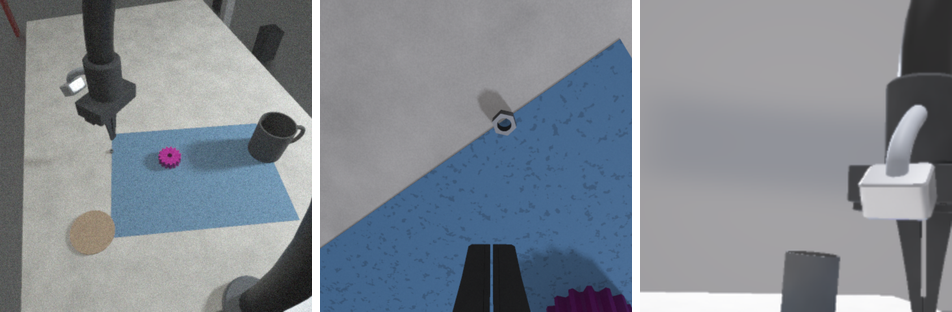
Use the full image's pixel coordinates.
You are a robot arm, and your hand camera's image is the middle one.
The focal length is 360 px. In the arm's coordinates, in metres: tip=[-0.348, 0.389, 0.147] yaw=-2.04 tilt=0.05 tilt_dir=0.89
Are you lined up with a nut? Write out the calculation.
Nut: pixel (502, 128)
Spot straight below the gripper: (498, 154)
Gap right in the picture ≈ 0.002 m
Gap up in the picture ≈ 0.014 m
Picture right, in the arm's axes = (cos(yaw), sin(yaw)) = (cos(-2.04), sin(-2.04)) = (-0.452, -0.892)
Picture up, in the arm's axes = (-sin(yaw), cos(yaw)) = (0.892, -0.452)
Move = gap right × picture right + gap up × picture up = 0.002 × (-0.452, -0.892) + 0.014 × (0.892, -0.452) = (0.012, -0.008) m
Target = tip + move = (-0.348, 0.389) + (0.012, -0.008) = (-0.336, 0.381) m
Distance to move = √(0.012² + (-0.008)²) = 0.014 m
Lined up (within 0.02 m)? 0.014 < 0.02, so yes
